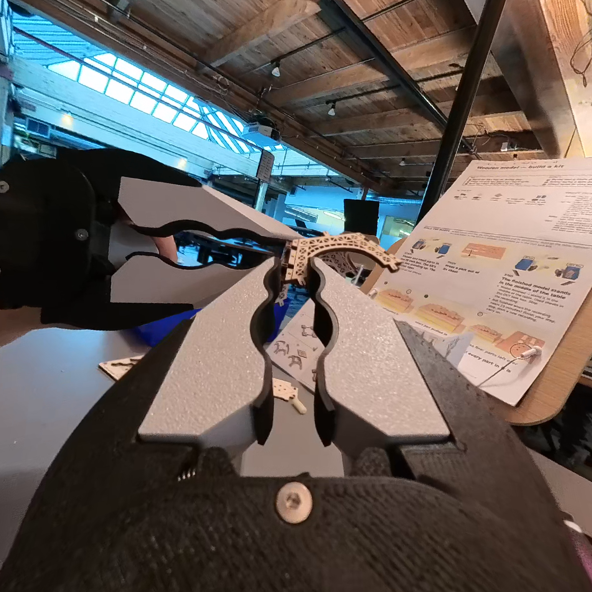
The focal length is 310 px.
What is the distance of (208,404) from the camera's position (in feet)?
0.228

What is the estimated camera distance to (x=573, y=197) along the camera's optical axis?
1.521 ft

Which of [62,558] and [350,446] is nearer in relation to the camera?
[62,558]

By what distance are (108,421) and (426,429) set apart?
0.067 meters

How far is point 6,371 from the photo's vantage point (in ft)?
1.123

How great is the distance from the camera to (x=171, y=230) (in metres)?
0.164

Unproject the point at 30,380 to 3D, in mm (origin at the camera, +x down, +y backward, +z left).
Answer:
(92, -341, 292)

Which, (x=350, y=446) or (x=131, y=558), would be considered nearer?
(x=131, y=558)

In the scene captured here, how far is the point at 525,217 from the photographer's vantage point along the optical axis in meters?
0.483

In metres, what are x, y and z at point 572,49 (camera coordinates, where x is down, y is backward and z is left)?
(-1.879, -2.304, -2.099)

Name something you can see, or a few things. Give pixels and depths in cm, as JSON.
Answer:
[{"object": "grey table", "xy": [5, 437], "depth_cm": 26.2}]

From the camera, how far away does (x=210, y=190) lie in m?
0.162

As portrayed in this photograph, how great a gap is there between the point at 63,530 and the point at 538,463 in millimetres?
596

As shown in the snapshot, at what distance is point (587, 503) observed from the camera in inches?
15.48

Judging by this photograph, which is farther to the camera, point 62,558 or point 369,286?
point 369,286

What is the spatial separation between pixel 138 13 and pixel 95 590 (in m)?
6.000

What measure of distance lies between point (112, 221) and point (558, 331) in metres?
0.468

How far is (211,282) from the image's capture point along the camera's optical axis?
0.161 m
